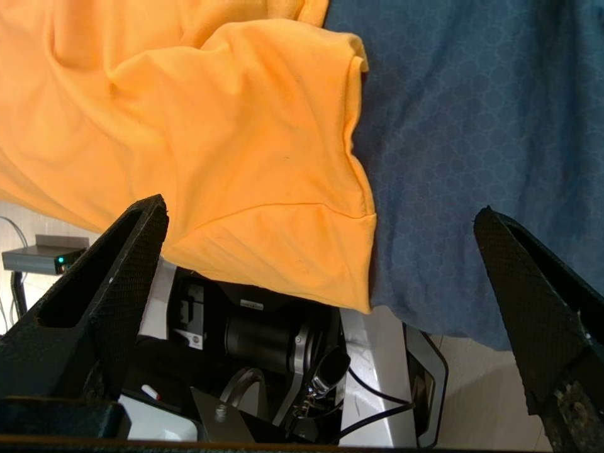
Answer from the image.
* **depth of point x=3, y=66:** 26.9 cm
* **point x=506, y=270/point x=218, y=117 closer to camera:** point x=506, y=270
* **camera distance point x=396, y=290 minus point x=299, y=70:** 5.2 cm
* **point x=218, y=117 to point x=355, y=337 straight line:** 43.4 cm
* **point x=355, y=337 distance from lens:** 56.5 cm
* **measured depth of point x=39, y=38:** 24.7 cm
* **straight-line distance point x=299, y=70 to point x=39, y=38:** 18.8 cm
* **distance from point x=3, y=66 to point x=396, y=290:** 30.0 cm
